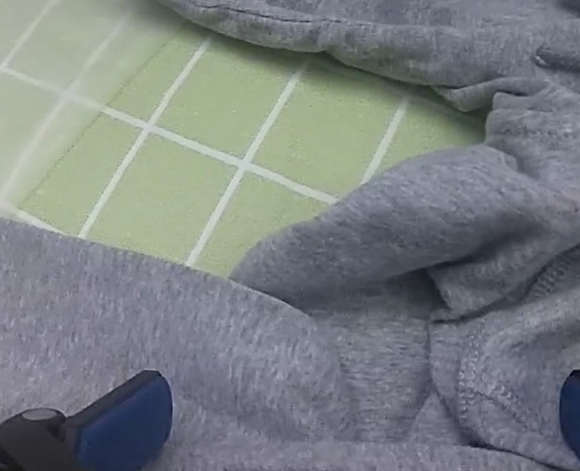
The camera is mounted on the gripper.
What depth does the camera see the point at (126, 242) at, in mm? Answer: About 199 millimeters.
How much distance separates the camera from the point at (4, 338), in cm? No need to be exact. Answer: About 19 centimeters.
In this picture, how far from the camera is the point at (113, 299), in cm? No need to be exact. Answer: About 18 centimeters.
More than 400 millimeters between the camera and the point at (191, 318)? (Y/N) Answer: N.
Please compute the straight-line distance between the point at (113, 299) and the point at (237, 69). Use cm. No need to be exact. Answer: About 9 centimeters.
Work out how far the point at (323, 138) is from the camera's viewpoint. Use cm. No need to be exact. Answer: About 21 centimeters.
